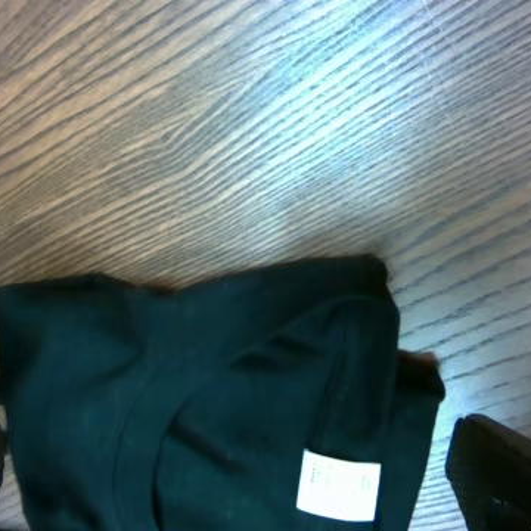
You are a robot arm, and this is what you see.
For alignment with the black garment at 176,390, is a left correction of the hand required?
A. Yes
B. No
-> A
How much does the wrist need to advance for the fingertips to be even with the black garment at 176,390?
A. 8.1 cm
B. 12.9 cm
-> B
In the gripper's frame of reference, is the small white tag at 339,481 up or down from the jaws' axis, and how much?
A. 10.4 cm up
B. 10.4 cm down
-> B
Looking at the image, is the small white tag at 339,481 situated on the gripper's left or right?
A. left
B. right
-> B
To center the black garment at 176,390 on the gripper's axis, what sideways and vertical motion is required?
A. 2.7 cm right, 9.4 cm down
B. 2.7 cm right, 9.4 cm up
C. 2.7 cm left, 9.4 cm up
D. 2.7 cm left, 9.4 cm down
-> D
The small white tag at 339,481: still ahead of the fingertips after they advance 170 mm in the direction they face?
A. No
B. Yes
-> A
